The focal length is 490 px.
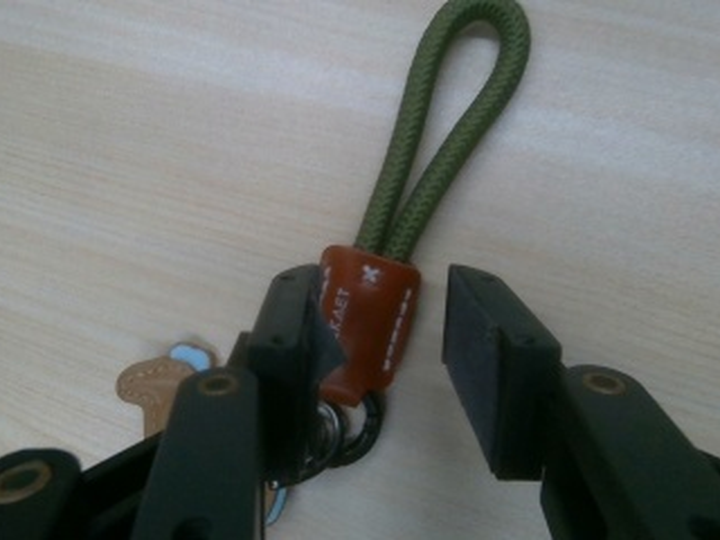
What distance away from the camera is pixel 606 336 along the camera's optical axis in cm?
12.4

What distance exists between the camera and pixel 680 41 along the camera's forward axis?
0.381 feet

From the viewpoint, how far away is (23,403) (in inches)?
6.07

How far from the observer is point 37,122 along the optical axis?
14.7 centimetres

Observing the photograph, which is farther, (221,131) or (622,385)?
(221,131)

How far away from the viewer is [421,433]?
13.3cm

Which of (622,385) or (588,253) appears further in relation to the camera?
(588,253)

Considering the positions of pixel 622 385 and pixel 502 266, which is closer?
pixel 622 385

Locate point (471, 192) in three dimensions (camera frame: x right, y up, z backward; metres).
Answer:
(0.028, 0.020, -0.126)

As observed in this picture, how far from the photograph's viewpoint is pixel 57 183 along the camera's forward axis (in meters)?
0.15

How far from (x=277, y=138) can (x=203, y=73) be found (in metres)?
0.03

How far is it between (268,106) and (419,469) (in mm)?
108

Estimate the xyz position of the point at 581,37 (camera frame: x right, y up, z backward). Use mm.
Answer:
(53, 56, -120)

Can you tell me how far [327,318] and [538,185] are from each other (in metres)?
0.06

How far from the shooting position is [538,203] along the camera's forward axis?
0.406 feet

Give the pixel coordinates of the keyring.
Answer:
[372,313]

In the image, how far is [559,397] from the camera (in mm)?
70

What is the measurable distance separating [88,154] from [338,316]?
3.80 inches
